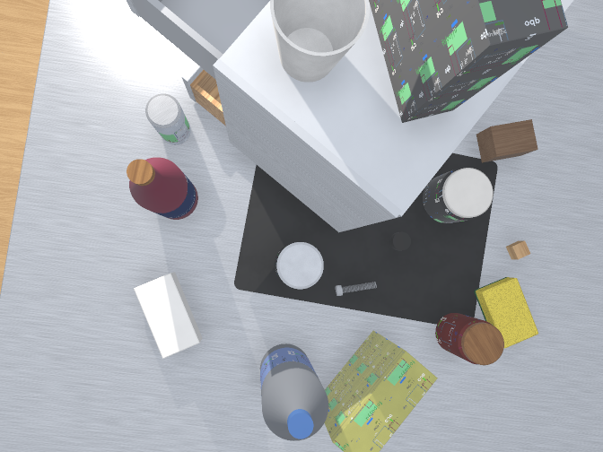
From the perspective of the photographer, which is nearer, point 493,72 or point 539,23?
point 539,23

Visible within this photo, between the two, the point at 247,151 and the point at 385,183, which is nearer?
the point at 385,183

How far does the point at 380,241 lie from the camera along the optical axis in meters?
0.961

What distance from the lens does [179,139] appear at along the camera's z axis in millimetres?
902

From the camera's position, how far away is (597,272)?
0.995m

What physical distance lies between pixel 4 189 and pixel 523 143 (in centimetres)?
146.9

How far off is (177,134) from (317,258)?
0.302 metres

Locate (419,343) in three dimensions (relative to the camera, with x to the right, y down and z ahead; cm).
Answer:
(21.1, 21.0, 95.8)

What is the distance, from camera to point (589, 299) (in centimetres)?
99.1

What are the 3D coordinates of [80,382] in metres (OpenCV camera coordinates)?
(-0.373, 0.264, 0.903)

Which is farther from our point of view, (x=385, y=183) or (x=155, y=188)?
(x=155, y=188)

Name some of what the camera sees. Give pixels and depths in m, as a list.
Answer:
- bottle (161, 187): 0.704 m
- can (168, 118): 0.806 m
- cube (518, 249): 0.957 m
- block (507, 141): 0.928 m

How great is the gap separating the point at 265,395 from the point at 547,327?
0.574 metres

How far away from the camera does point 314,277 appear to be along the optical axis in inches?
32.94

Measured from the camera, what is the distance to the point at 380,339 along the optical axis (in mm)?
878

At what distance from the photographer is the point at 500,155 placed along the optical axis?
3.036 ft

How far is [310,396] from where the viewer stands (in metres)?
0.673

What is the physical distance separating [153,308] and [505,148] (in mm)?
653
